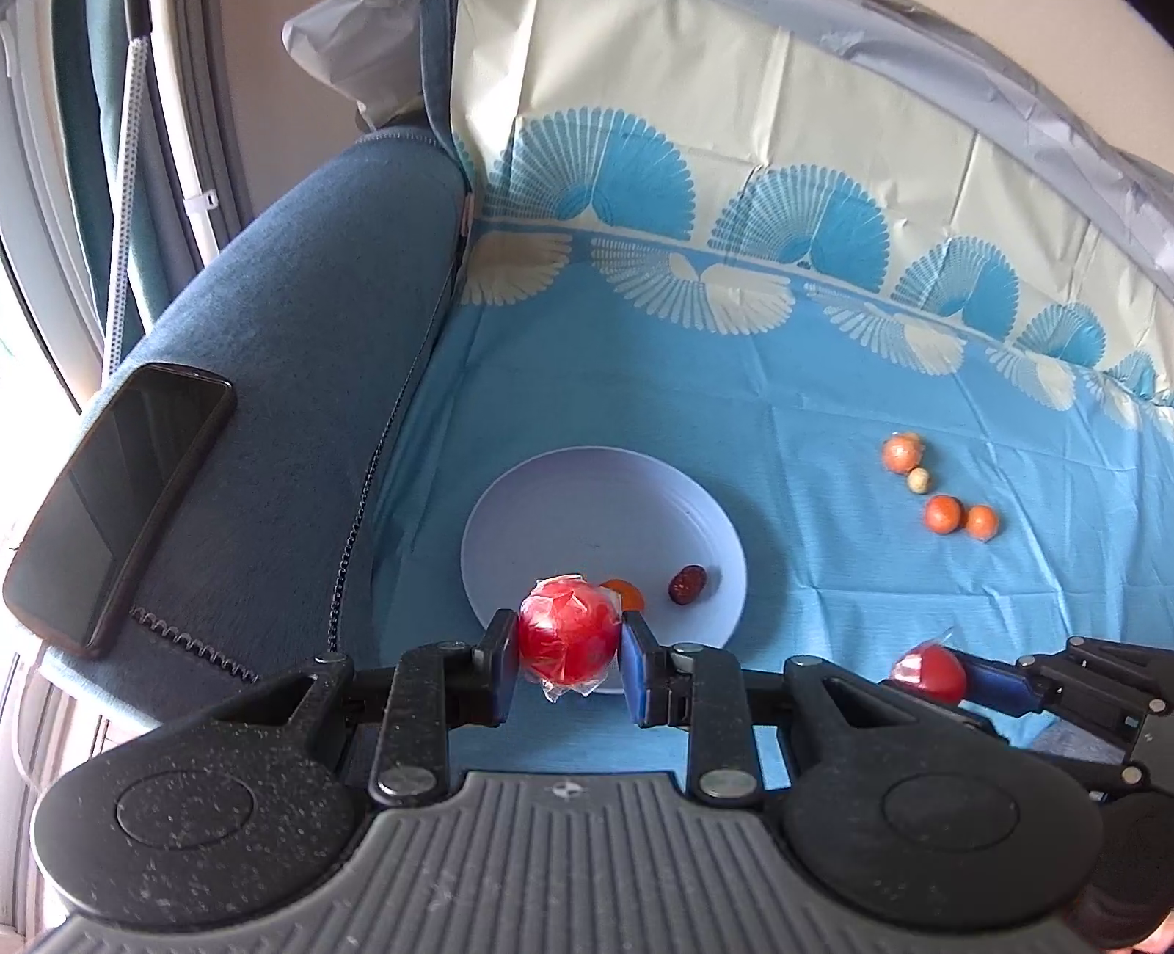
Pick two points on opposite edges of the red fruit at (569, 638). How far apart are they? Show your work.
Real span ~ 3.0 cm
Edges: (569, 576), (569, 687)
Apparent span = 687 - 576 = 111 px
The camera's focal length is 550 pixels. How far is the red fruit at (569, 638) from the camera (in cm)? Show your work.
Distance from the camera = focal length * real span / apparent span = 550 * 3.0 / 111 = 14.9 cm
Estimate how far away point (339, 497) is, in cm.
32.0
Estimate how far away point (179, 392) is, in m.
0.23
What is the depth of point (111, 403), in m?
0.21
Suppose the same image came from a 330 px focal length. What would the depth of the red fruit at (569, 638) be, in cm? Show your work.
Distance from the camera = focal length * real span / apparent span = 330 * 3.0 / 111 = 8.9 cm
